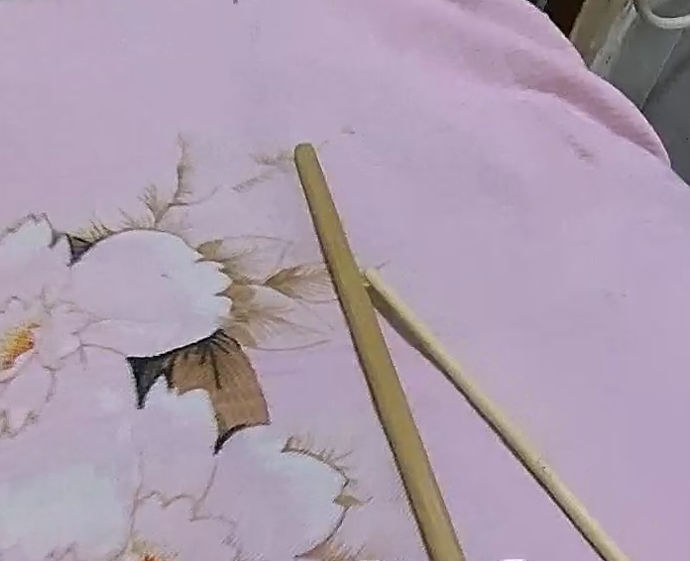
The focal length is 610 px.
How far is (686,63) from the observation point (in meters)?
0.792

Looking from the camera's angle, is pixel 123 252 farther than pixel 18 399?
Yes

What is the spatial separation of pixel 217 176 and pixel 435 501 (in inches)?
5.07

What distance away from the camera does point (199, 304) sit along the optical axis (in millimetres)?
160

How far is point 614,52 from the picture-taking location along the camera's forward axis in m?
0.816

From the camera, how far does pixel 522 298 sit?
0.182m

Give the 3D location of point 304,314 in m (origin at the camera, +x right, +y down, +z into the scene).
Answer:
(-0.011, 0.009, 0.167)

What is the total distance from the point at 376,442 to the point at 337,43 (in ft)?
0.720

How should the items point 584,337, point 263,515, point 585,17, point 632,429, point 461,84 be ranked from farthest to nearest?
point 585,17, point 461,84, point 584,337, point 632,429, point 263,515

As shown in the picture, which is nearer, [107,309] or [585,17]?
[107,309]

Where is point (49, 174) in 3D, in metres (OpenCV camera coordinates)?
(-0.102, -0.041, 0.192)

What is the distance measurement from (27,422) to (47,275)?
4.9 centimetres

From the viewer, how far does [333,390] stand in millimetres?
150

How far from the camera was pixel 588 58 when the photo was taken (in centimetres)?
84.2

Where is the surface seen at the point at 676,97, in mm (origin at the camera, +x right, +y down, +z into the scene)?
(491, -313, 821)

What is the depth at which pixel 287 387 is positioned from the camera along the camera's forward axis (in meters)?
0.148

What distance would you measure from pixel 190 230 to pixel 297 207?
37 mm

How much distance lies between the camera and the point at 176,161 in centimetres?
20.5

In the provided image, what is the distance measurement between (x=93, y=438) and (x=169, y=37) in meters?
0.219

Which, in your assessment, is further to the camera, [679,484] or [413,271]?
[413,271]

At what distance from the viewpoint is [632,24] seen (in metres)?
0.777

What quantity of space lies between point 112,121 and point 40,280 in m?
0.086

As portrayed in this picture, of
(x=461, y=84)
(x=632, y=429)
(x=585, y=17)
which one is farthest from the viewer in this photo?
(x=585, y=17)
